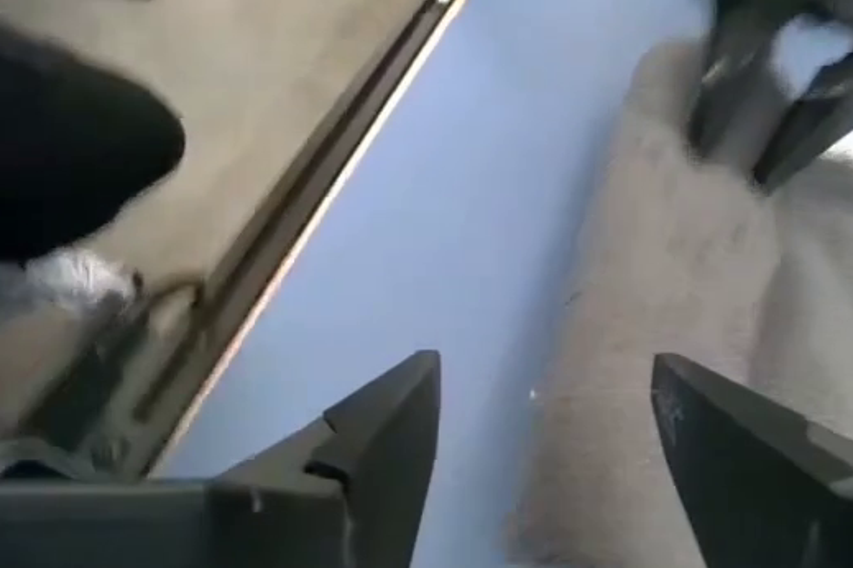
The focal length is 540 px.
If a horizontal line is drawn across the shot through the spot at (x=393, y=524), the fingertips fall above it.
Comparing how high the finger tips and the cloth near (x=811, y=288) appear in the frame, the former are lower.
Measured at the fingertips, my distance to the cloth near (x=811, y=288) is 17cm.
